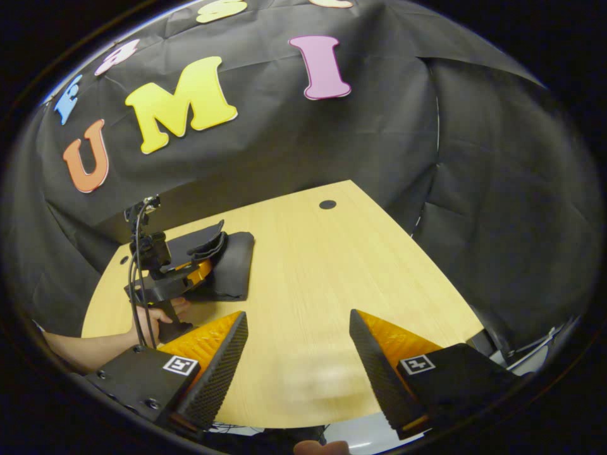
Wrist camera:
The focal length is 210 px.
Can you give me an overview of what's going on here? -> A light-coloured table stands in front of black sheeting decorated with colourful letters. On the left, someone's hand holds a black and orange device with cables, next to a dark item lying on the table. Two gripper fingers with orange parts reach in from the bottom.
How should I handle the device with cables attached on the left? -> Hold its handle and avoid tugging the cables.
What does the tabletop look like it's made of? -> Wood or wood-effect laminate
Nearer to camera: the table near (323,272), or the point at (356,177)? -> It looks like the table near (323,272) is nearer.
Judging from the image, how far is the table near (323,272) from the point at (356,233) in millimeters? No need to be exact. -> That's roughly 156mm.
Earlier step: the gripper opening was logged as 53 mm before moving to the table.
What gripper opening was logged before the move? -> 53 mm
